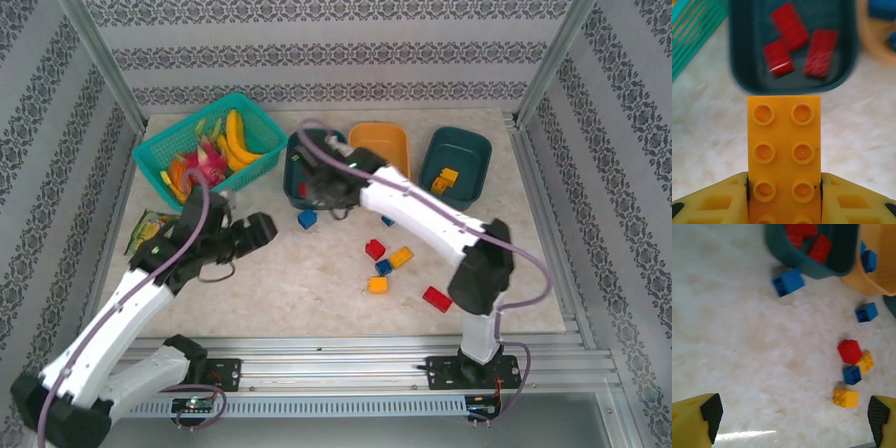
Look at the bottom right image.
The lateral move that lines the hand up with the yellow brick located at 845,397 is 0.098 meters to the right.
The lateral shift required before the jaws line up with the orange brick located at 865,361 is 0.158 meters to the right.
The approach-axis offset between the TCP and the orange brick located at 865,361 is 0.282 meters.
To line up with the red brick located at 850,351, the gripper must shift right.
Only counting the approach direction, the red brick located at 850,351 is forward of the fingertip plane by 0.252 meters.
For the fingertips to be even with the small blue brick located at 852,374, the arm must advance 0.244 meters.
